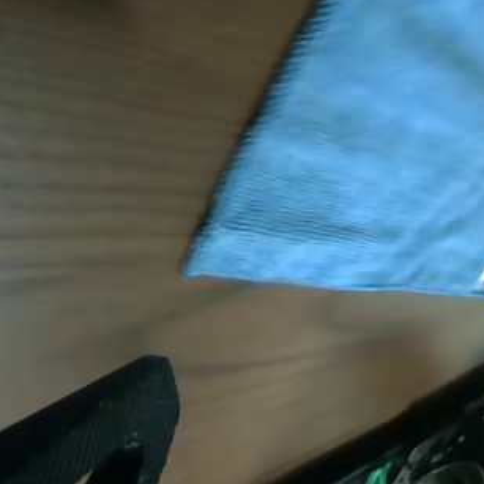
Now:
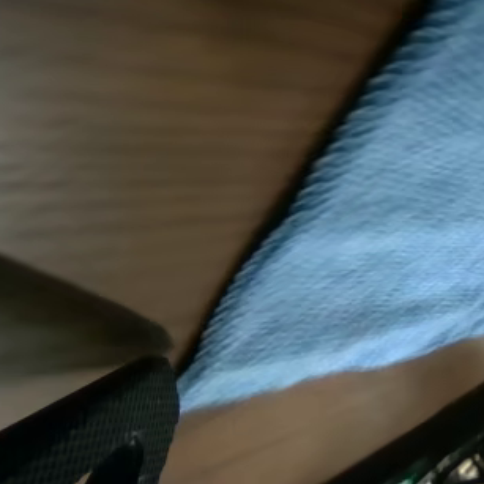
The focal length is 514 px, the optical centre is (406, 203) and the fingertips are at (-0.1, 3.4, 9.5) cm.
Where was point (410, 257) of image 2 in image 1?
[336, 179]
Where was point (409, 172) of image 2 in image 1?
[323, 105]
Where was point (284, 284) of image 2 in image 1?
[256, 174]
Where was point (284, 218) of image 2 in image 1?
[255, 119]
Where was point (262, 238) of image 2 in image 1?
[244, 132]
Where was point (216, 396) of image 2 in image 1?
[219, 260]
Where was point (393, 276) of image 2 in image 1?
[326, 193]
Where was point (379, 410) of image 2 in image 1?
[339, 377]
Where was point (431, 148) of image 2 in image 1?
[335, 95]
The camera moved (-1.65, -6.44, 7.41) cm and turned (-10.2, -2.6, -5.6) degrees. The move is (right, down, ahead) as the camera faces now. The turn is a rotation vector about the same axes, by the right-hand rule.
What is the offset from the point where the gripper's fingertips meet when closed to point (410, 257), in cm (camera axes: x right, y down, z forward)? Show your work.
In image 1: (336, 179)
Lens distortion: small
With the camera's turn undone = (336, 179) rotated by (10.2, 2.6, 5.6) degrees = (365, 80)
Shift in y = 80 − 257 = -177 px
Pixels from centre = 80 − 203 = -123 px
Depth = (focal length × move down − pixels from centre × move ahead) / shift = (514 × (-6.44) − (-123) × 7.41) / (-177) = (-3310.16 − (-911.43)) / (-177) = -2398.73 / (-177) = 13.6 cm
Right of the camera = (x − centre x) × depth / focal length = (410 − 406) × 13.6 / 514 = 0.1 cm
Down from the camera = (y − centre y) × depth / focal length = (257 − 203) × 13.6 / 514 = 1.4 cm
Offset = (right, down, depth) − fingertips = (0.1, 1.4, 13.6) − (-0.1, 3.4, 9.5) = (0.2, -2.0, 4.1) cm
Would the fingertips close on that exact spot? no
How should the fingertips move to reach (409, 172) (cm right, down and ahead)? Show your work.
In image 1: (323, 105)
Lens distortion: small
With the camera's turn undone = (323, 105) rotated by (10.2, 2.6, 5.6) degrees = (358, 0)
Shift in y = 0 − 172 = -172 px
Pixels from centre = 0 − 203 = -203 px
Depth = (focal length × move down − pixels from centre × move ahead) / shift = (514 × (-6.44) − (-203) × 7.41) / (-172) = (-3310.16 − (-1504.23)) / (-172) = -1805.93 / (-172) = 10.5 cm
Right of the camera = (x − centre x) × depth / focal length = (409 − 406) × 10.5 / 514 = 0.1 cm
Down from the camera = (y − centre y) × depth / focal length = (172 − 203) × 10.5 / 514 = -0.6 cm
Offset = (right, down, depth) − fingertips = (0.1, -0.6, 10.5) − (-0.1, 3.4, 9.5) = (0.2, -4.0, 1.0) cm
Would the fingertips close on that exact spot? no
